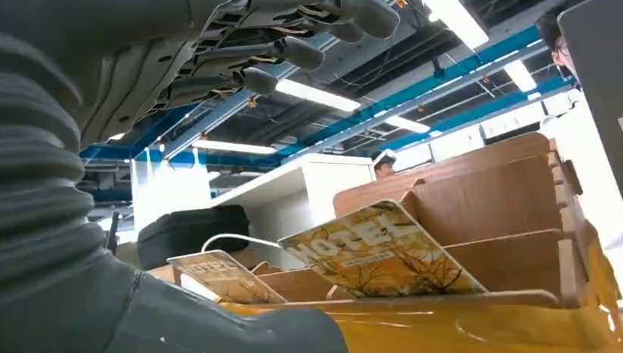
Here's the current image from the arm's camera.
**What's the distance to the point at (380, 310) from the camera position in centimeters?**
12.7 centimetres.

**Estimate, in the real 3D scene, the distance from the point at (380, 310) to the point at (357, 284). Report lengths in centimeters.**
1.4 centimetres.

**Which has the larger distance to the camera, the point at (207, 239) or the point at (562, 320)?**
The point at (207, 239).

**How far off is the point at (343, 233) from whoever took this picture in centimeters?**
11.3 centimetres.

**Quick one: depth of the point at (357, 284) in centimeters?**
13.5 centimetres.

